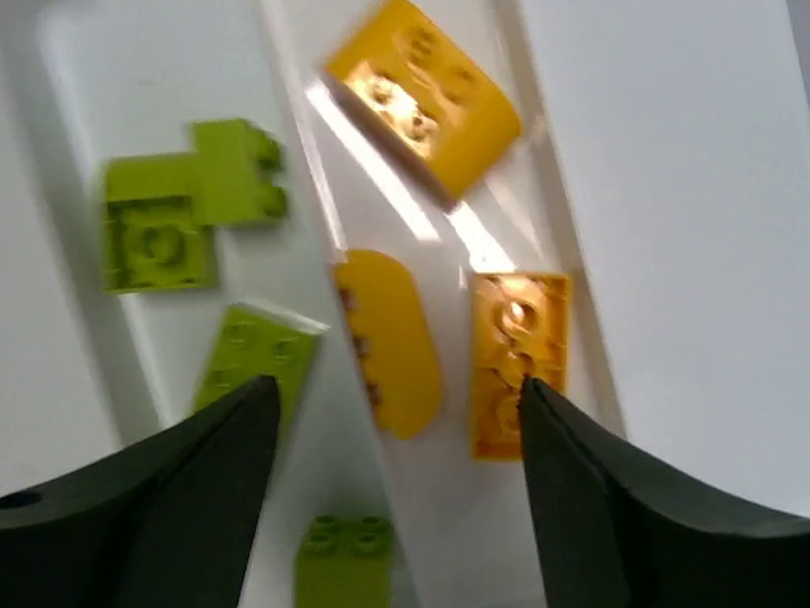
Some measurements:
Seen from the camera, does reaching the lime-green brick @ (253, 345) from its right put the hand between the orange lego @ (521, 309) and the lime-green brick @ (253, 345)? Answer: yes
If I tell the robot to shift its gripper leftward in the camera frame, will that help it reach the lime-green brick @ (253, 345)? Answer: yes
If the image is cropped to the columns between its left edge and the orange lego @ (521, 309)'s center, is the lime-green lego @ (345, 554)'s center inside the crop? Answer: yes
